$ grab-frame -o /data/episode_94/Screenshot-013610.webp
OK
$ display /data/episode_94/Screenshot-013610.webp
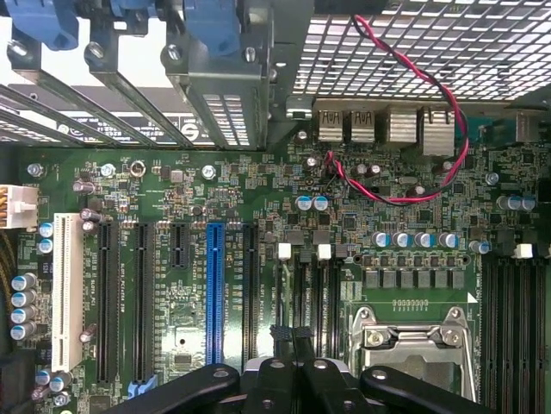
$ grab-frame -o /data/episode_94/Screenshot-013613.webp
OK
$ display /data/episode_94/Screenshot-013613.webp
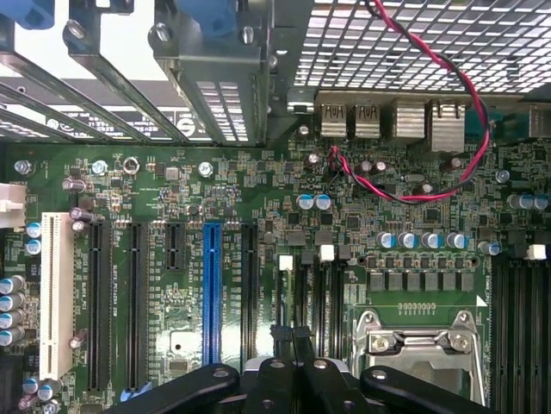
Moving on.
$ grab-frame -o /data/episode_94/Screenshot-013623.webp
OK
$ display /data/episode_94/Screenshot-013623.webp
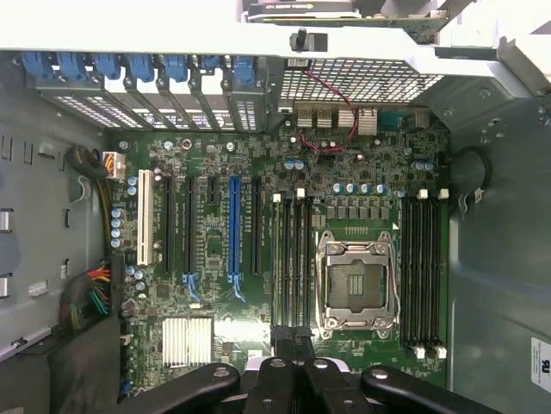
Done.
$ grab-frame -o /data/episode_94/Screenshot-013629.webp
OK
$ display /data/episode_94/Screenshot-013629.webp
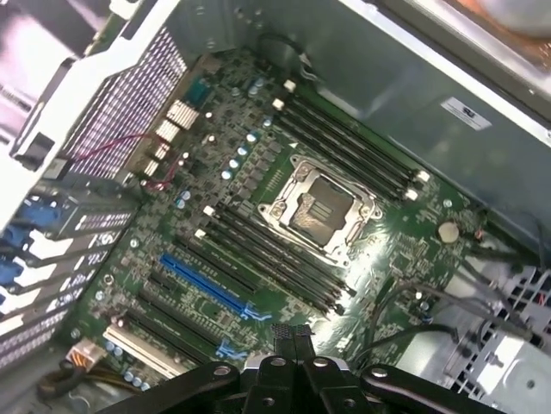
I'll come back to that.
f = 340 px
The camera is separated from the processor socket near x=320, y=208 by 0.322 m.
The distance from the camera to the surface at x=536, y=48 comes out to 0.354 m.
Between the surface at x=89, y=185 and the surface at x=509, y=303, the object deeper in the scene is the surface at x=509, y=303.
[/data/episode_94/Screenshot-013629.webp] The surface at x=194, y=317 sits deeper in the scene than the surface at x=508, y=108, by 0.143 m.
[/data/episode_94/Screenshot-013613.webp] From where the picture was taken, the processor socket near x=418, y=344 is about 0.189 m away.
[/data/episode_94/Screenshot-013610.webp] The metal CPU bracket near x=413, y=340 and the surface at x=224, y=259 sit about 0.121 m from each other.
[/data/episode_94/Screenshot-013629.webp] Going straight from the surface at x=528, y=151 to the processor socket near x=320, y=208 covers 0.167 m.
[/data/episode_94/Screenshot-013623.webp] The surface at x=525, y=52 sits 0.183 m from the camera.
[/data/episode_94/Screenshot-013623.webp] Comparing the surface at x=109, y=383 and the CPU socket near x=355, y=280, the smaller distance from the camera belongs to the surface at x=109, y=383.
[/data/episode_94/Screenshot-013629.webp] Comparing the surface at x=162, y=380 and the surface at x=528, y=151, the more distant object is the surface at x=162, y=380.
